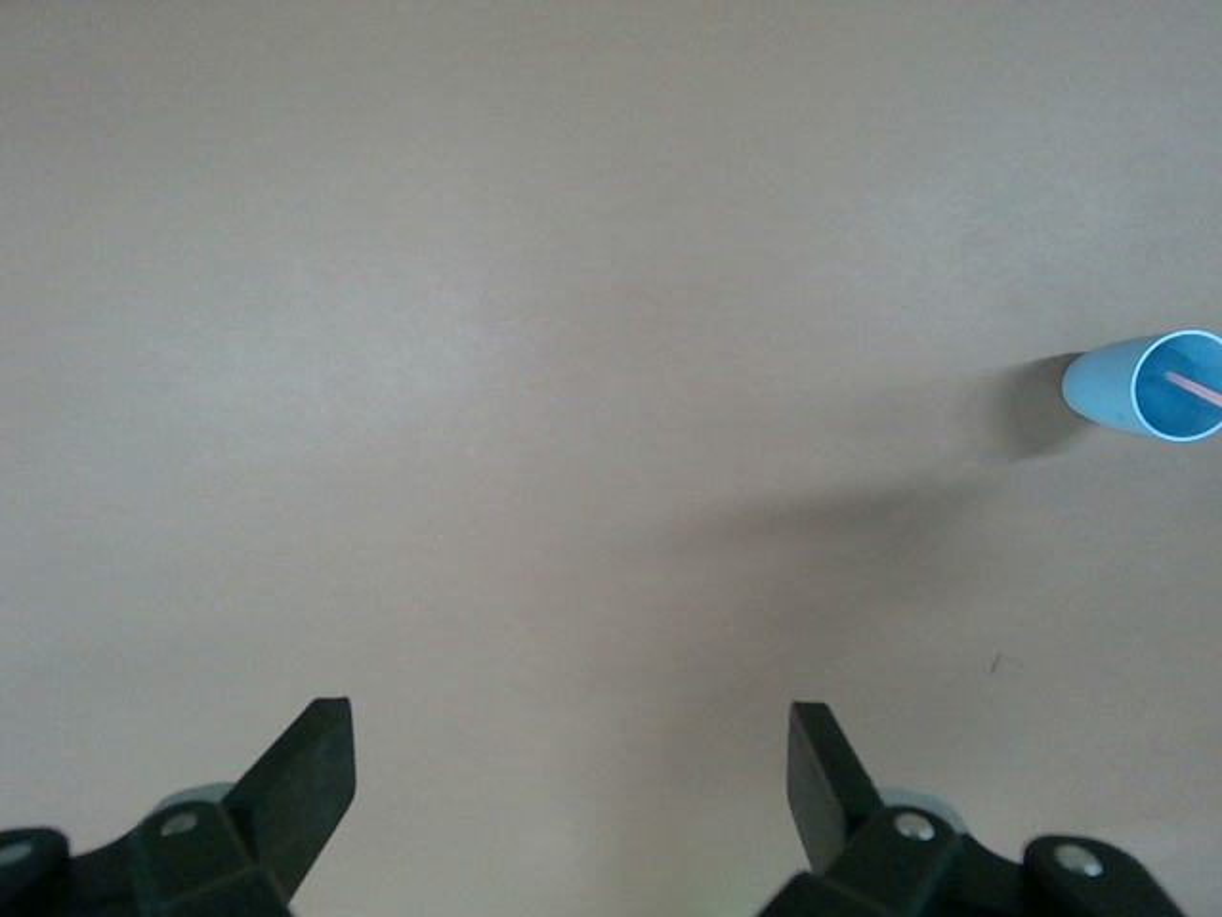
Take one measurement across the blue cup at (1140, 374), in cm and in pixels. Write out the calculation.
Real size ~ 7.1 cm
Endpoints: (1140, 337), (1140, 432)
Size in the image = 432 - 337 = 95 px
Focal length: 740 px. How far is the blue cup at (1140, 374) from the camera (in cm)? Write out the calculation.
Distance = focal length * real size / size in the image = 740 * 7.1 / 95 = 55.3 cm
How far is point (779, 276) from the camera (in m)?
0.603
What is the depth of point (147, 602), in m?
0.637
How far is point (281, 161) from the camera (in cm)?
59.1
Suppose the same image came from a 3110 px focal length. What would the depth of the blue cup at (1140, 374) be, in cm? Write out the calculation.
Distance = focal length * real size / size in the image = 3110 * 7.1 / 95 = 232.4 cm
